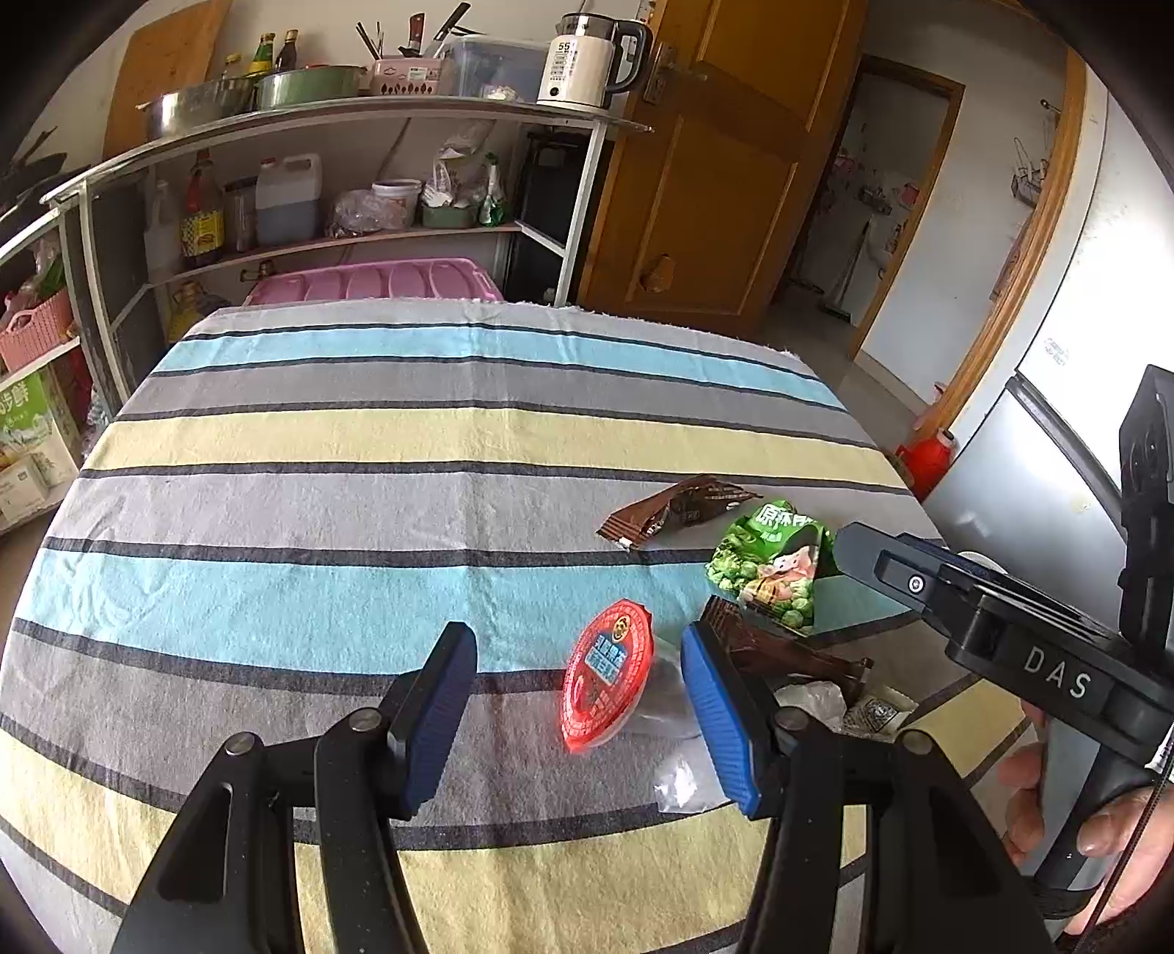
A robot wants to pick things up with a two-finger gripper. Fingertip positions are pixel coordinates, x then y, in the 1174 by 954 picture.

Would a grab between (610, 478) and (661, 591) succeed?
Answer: Yes

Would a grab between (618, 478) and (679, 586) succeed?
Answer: Yes

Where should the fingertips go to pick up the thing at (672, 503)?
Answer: [[665, 485], [701, 539]]

